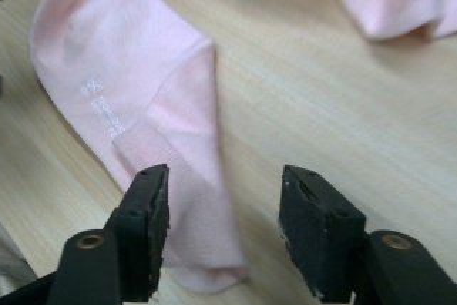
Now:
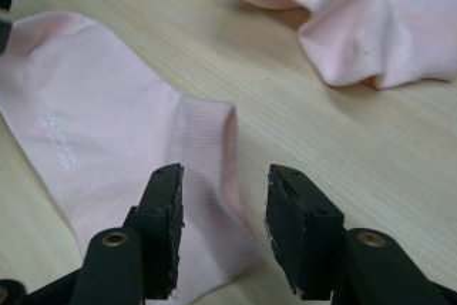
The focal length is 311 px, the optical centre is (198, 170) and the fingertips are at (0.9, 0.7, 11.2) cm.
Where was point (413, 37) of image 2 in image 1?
out of view
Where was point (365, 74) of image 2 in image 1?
[414, 23]
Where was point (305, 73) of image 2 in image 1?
[342, 28]
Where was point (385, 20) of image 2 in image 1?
out of view
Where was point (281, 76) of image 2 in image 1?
[315, 34]
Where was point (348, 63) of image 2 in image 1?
[394, 12]
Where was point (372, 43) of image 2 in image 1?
out of view
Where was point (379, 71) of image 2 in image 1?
[432, 18]
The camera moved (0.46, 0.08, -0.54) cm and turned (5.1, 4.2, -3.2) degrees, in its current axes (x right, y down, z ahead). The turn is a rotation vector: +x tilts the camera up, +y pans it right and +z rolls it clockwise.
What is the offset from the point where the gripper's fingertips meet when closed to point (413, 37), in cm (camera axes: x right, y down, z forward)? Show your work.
Match in image 1: out of view, so can't triangulate
Depth by eye ~ 15.1 cm
Right of the camera = (x - centre x) * depth / focal length = (413 - 198) * 15.1 / 311 = 10.4 cm
Down from the camera = (y - centre y) * depth / focal length = (37 - 170) * 15.1 / 311 = -6.5 cm
From the fingertips = (right, down, depth) - fingertips = (10.4, -6.5, 15.1) - (0.9, 0.7, 11.2) = (9.5, -7.2, 3.9) cm
Would the fingertips close on that exact spot? no
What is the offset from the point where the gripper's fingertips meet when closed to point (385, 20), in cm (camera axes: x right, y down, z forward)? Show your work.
Match in image 1: out of view, so can't triangulate
Depth by eye ~ 14.8 cm
Right of the camera = (x - centre x) * depth / focal length = (385 - 198) * 14.8 / 311 = 8.9 cm
Down from the camera = (y - centre y) * depth / focal length = (20 - 170) * 14.8 / 311 = -7.1 cm
From the fingertips = (right, down, depth) - fingertips = (8.9, -7.1, 14.8) - (0.9, 0.7, 11.2) = (8.0, -7.8, 3.6) cm
Would the fingertips close on that exact spot? no
